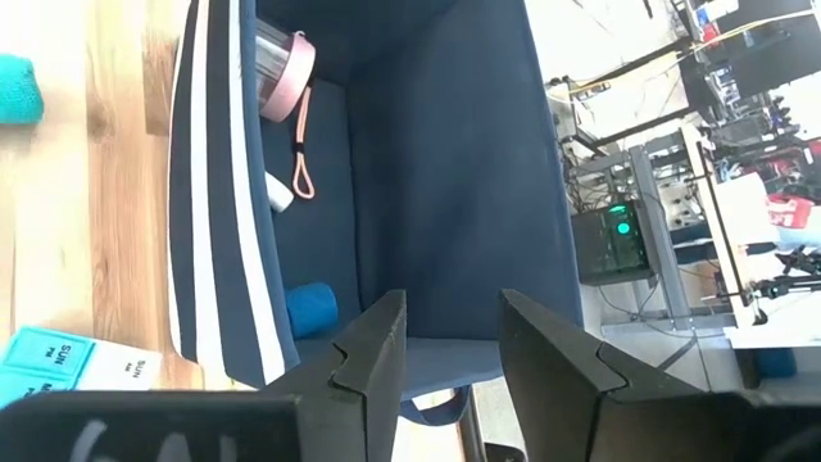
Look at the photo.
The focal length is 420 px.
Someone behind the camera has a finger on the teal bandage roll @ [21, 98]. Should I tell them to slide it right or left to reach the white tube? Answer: right
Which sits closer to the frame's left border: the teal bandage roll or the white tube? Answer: the teal bandage roll
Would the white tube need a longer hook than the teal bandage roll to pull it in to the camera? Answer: yes
